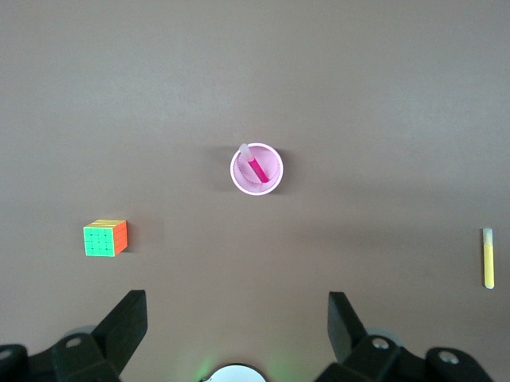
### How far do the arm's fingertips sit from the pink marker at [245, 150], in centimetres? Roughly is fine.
Around 38 centimetres, I'd say.

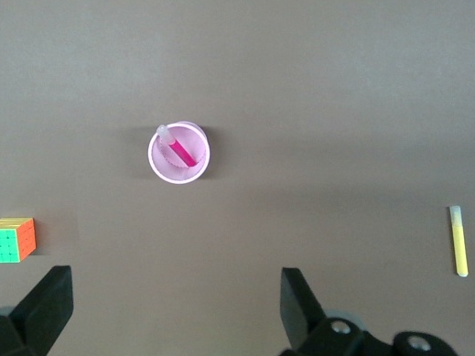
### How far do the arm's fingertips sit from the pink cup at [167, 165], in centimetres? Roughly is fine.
Around 44 centimetres, I'd say.

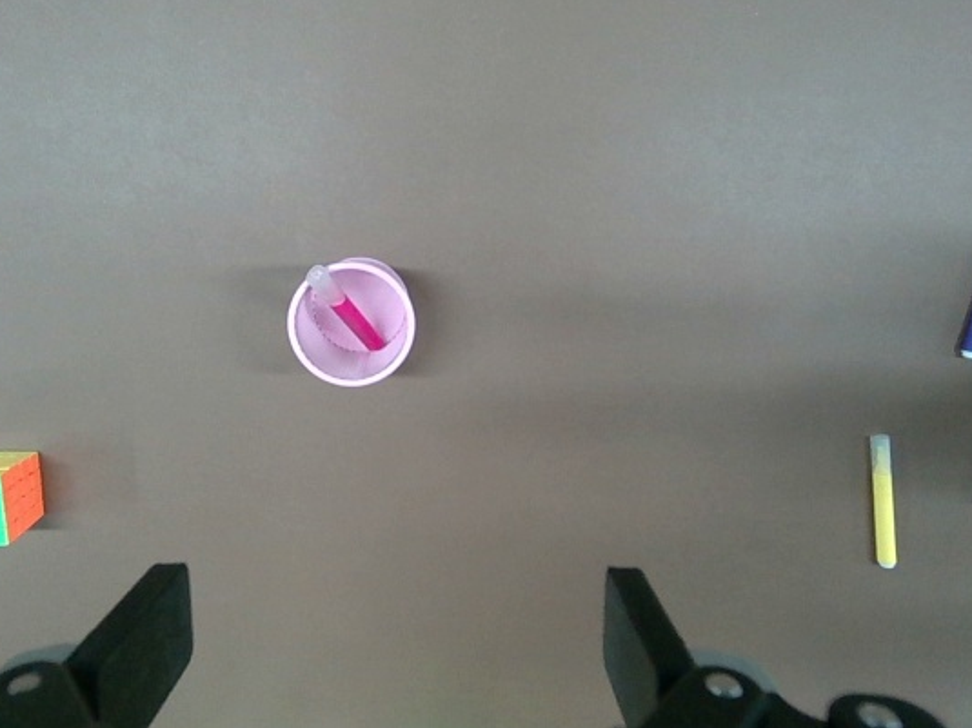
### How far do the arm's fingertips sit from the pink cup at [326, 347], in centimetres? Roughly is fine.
Around 43 centimetres, I'd say.

